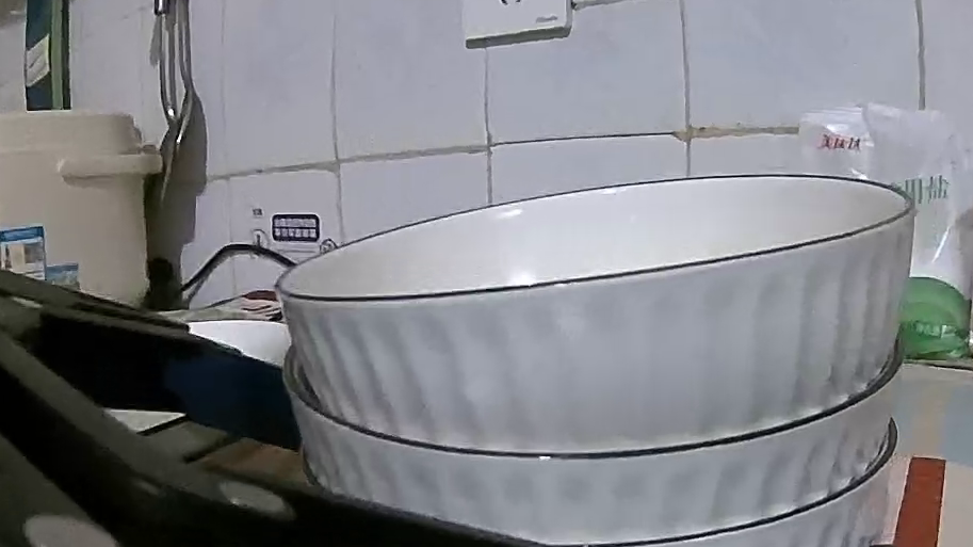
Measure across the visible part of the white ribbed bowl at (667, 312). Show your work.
True size ≈ 9.0 cm
Edge pixels: (296, 353), (903, 288)
Size in pixels = √((903 − 296)² + (353 − 288)²) = 610 px
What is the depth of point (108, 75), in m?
0.75
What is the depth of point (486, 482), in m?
0.10
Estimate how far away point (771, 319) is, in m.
0.10
